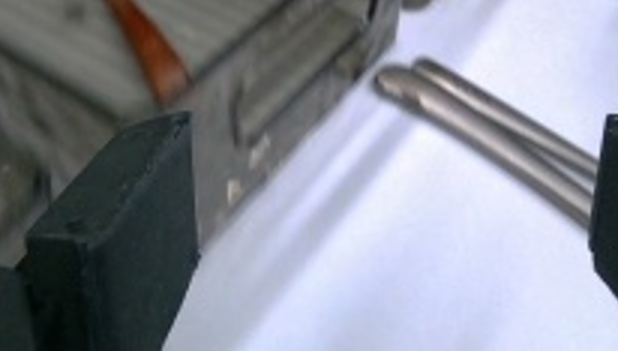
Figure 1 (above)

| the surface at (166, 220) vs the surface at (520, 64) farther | the surface at (520, 64) |
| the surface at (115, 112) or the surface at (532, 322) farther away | the surface at (532, 322) |
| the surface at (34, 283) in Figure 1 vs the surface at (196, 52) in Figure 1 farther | the surface at (196, 52) in Figure 1 |
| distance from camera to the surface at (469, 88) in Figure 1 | 27 cm |
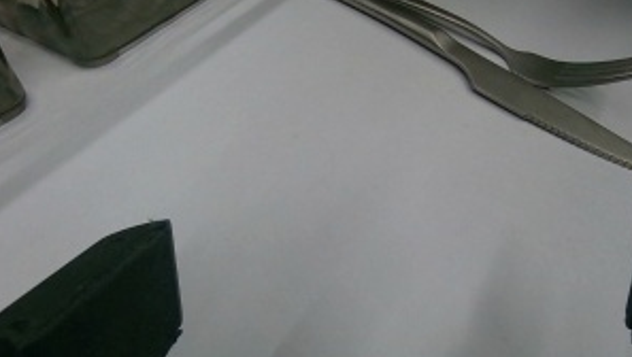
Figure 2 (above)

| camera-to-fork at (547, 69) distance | 21 cm |
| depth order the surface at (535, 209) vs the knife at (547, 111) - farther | the knife at (547, 111) |
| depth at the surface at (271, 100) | 19 cm |
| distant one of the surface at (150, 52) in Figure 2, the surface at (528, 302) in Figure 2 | the surface at (150, 52) in Figure 2 |
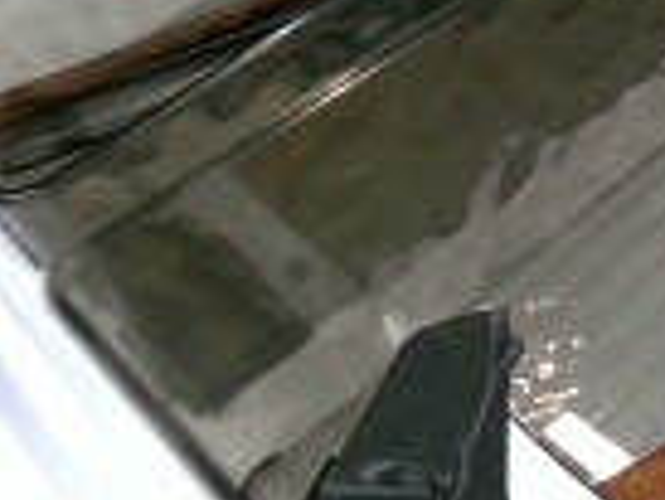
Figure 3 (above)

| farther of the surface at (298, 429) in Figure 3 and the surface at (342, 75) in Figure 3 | the surface at (298, 429) in Figure 3 |
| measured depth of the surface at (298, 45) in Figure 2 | 22 cm |
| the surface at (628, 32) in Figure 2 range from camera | 24 cm |
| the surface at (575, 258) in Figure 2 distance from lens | 15 cm |
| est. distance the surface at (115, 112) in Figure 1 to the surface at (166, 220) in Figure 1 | 8 cm |
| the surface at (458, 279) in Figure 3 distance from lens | 26 cm |
